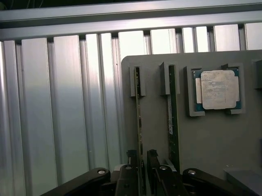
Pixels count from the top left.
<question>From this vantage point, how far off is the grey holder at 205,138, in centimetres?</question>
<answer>18.8</answer>
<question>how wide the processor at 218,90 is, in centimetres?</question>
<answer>5.0</answer>
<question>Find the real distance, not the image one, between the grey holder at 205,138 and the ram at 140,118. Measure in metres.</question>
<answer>0.081</answer>
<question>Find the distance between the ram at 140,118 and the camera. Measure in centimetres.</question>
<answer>18.3</answer>
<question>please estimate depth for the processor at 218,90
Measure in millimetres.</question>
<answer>176</answer>
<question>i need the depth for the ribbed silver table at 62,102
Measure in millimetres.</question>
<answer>195</answer>
